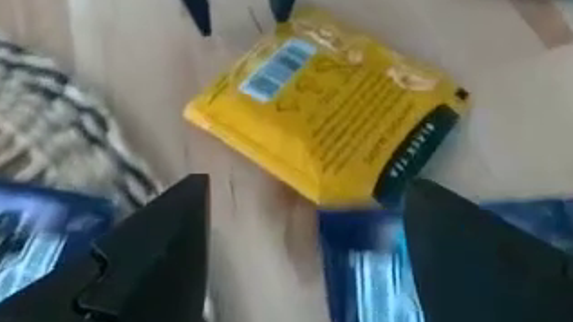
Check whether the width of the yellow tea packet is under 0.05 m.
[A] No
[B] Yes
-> A
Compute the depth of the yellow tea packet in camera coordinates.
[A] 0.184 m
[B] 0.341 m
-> A
